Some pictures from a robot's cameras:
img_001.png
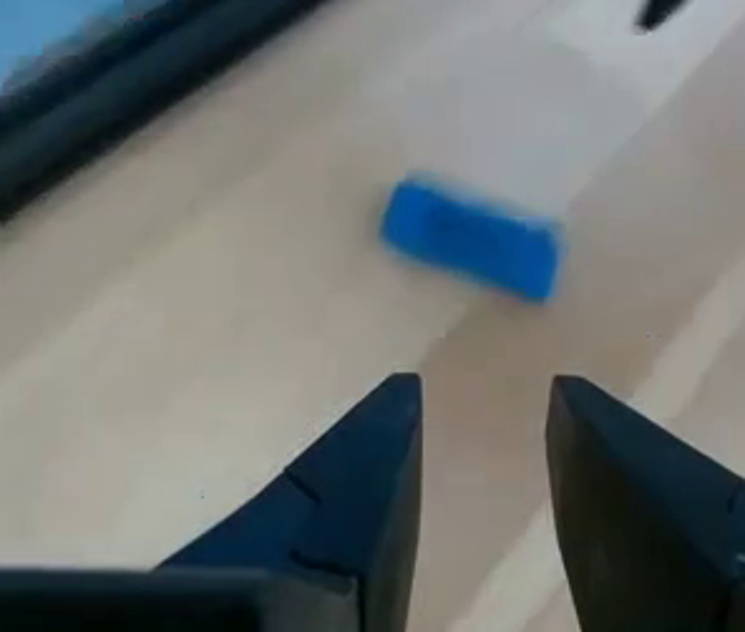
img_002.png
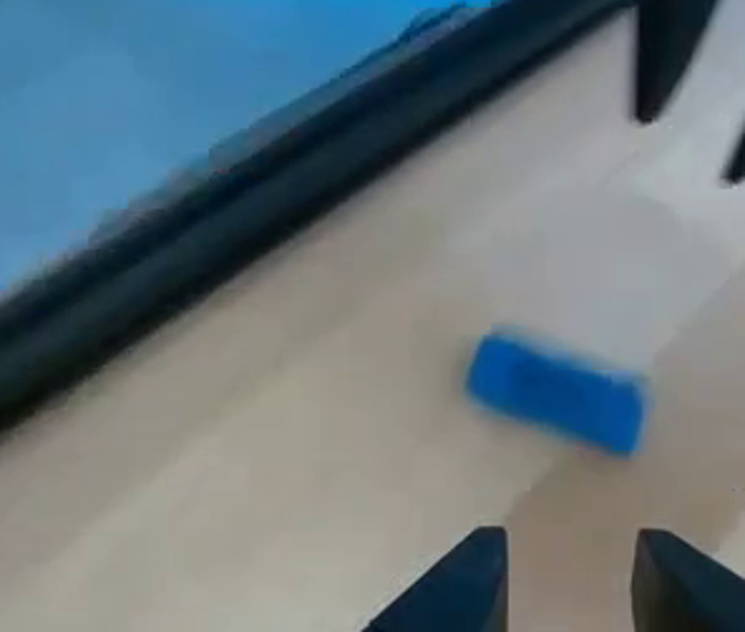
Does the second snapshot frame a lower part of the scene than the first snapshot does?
no

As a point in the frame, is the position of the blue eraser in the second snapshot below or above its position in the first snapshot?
below

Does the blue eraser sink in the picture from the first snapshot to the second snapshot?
yes

